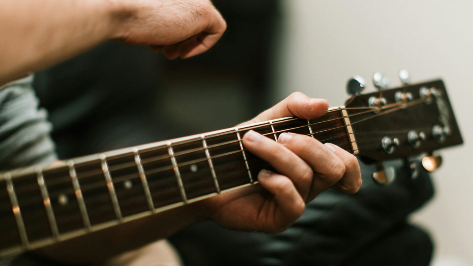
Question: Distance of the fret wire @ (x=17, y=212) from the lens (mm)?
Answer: approx. 219 mm

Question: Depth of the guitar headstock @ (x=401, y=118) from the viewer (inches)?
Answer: approx. 14.0 in

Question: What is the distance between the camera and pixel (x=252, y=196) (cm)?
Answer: approx. 32.3 cm

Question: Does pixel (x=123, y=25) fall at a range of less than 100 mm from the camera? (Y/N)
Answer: N

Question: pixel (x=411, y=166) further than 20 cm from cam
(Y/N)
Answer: Y

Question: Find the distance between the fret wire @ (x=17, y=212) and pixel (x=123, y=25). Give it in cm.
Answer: approx. 16.4 cm

